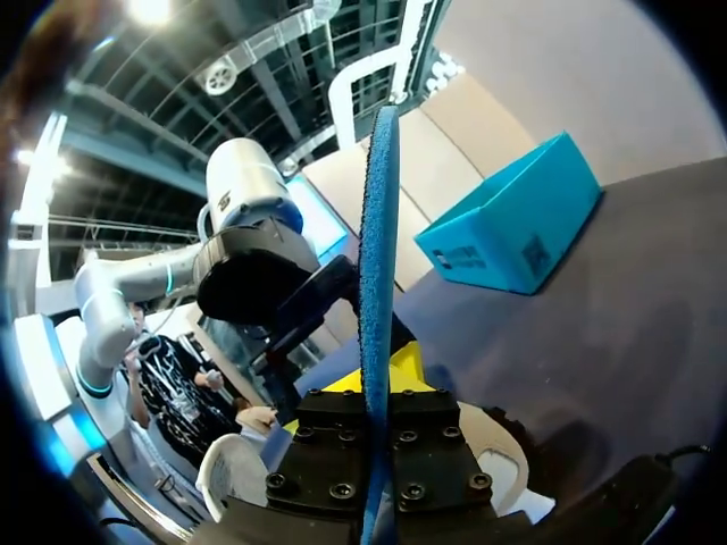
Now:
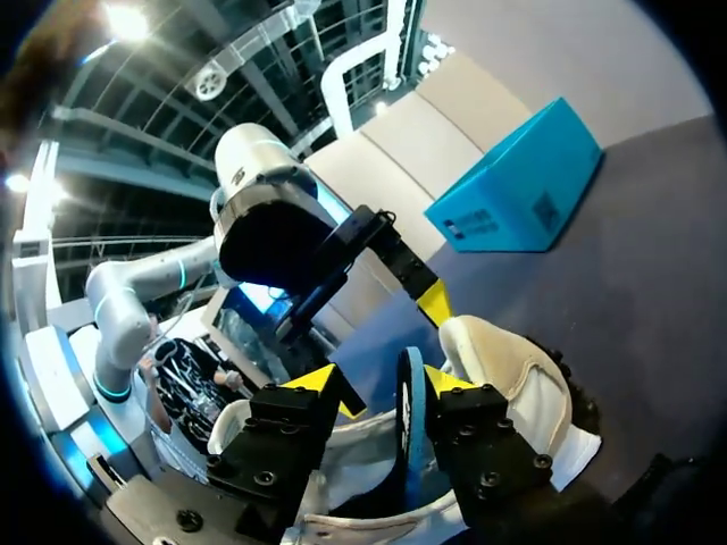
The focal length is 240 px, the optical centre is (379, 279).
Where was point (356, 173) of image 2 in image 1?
[353, 186]
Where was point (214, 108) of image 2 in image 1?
[221, 104]
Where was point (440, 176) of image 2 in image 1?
[437, 198]
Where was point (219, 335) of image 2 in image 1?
[203, 335]
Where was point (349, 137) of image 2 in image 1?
[350, 149]
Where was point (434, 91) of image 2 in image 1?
[439, 109]
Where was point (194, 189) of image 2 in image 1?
[192, 183]
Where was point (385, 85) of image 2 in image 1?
[392, 98]
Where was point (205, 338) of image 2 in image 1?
[188, 337]
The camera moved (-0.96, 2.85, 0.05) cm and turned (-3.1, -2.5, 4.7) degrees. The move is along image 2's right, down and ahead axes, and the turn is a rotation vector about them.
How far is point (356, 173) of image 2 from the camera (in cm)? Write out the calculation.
Match in image 1: (353, 186)
Lens distortion: too large to triangulate
Depth by eye ≈ 187.6 cm
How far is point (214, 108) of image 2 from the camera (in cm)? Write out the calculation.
Match in image 1: (221, 104)
Lens distortion: too large to triangulate
Depth by eye ≈ 273.2 cm
